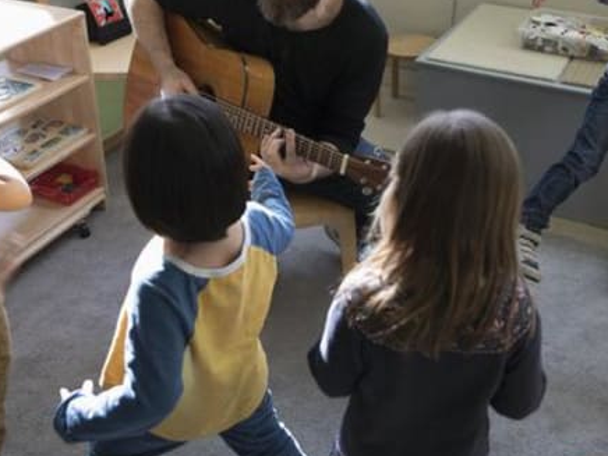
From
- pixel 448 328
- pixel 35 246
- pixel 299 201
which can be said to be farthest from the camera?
pixel 35 246

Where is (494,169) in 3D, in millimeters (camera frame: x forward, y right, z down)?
(951, 224, -70)

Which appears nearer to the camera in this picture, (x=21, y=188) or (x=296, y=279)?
(x=21, y=188)

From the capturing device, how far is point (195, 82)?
214cm

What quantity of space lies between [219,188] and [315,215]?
1016mm

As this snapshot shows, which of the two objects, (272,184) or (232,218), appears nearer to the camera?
(232,218)

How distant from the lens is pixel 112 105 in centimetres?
306

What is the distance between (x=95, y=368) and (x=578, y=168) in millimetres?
1448

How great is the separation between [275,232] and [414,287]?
1.09ft

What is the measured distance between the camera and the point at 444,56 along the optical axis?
2.63 metres

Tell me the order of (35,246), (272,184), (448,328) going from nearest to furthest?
(448,328)
(272,184)
(35,246)

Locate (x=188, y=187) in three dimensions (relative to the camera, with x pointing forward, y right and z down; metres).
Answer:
(1.04, -0.15, -0.05)

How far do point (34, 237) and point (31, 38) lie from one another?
24.2 inches

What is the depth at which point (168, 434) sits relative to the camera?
1.34 m

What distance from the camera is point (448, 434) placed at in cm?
116

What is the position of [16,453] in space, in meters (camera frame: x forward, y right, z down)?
(1.87, -0.67, 0.52)

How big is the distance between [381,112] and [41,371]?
5.75 feet

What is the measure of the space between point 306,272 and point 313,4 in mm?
851

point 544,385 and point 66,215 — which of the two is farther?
point 66,215

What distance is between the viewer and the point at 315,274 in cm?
246

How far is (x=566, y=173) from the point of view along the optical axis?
2.32 meters

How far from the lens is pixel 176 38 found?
7.18 feet

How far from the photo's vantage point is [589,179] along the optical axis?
7.90 ft
